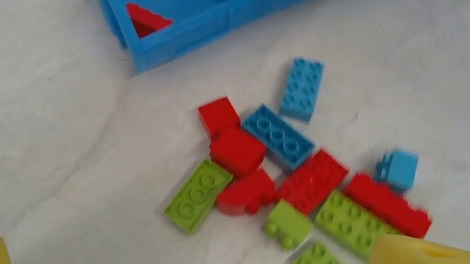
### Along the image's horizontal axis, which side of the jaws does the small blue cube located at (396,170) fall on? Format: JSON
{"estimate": "right"}

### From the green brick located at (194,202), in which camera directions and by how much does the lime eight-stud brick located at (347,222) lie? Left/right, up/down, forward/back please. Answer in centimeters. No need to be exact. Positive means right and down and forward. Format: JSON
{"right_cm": 12, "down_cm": 1, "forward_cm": -3}

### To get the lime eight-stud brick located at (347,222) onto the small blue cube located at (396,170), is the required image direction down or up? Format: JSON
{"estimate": "up"}

